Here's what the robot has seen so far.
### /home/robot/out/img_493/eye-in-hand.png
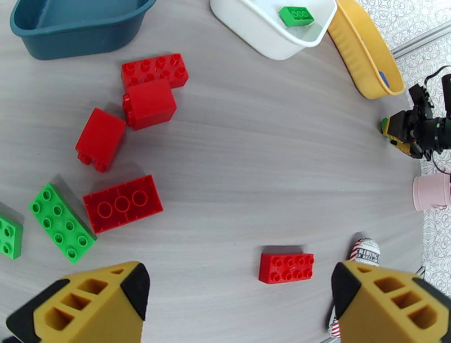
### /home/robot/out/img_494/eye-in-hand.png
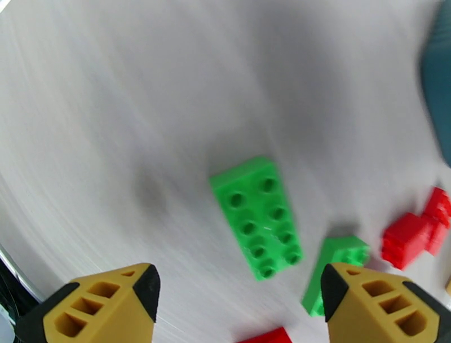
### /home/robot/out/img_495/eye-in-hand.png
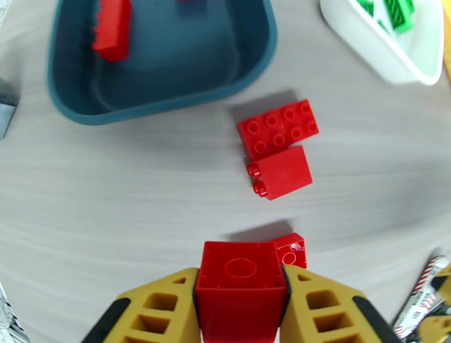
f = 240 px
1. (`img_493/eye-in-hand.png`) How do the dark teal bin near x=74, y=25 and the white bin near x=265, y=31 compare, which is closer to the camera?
dark teal bin
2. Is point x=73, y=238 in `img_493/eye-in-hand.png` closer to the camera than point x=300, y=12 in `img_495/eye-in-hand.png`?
Yes.
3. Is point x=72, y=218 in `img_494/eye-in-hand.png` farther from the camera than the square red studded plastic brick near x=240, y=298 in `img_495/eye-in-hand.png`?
Yes.
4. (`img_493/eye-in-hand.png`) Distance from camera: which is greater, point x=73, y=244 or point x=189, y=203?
point x=189, y=203
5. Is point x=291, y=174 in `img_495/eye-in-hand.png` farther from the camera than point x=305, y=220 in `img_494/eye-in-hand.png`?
Yes.
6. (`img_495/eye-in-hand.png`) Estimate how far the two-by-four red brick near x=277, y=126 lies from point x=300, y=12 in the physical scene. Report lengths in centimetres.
13.8
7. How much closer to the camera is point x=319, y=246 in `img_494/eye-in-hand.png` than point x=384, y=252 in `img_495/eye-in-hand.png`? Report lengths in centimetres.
8.6
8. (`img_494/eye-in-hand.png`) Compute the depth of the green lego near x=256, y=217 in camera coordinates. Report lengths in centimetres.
11.1
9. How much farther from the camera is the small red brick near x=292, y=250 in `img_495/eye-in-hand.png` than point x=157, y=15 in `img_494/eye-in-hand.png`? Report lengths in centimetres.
9.2
